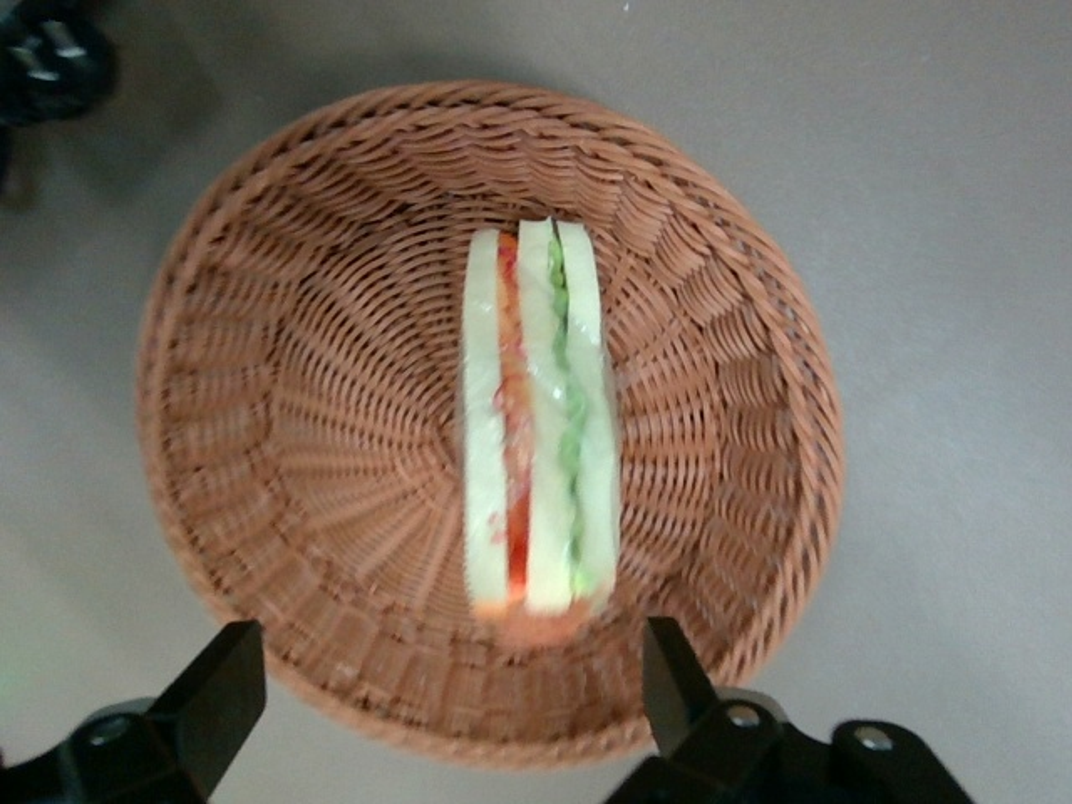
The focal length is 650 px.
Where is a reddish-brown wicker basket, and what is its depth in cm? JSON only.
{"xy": [302, 421], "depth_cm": 31.0}
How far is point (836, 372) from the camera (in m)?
0.281
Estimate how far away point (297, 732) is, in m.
0.388
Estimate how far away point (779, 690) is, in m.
0.328
